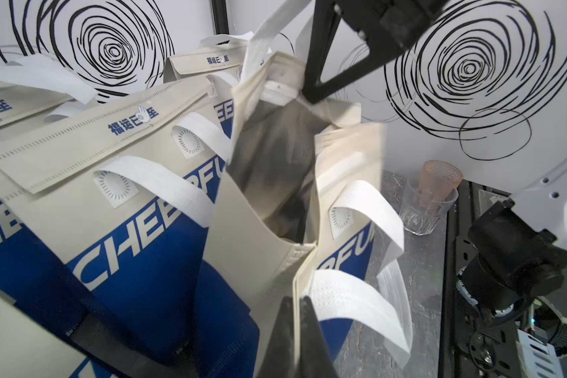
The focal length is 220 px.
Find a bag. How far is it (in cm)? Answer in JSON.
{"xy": [108, 180], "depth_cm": 17.9}
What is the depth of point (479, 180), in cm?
55.3
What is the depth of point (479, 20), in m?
0.420
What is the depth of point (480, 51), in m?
0.441
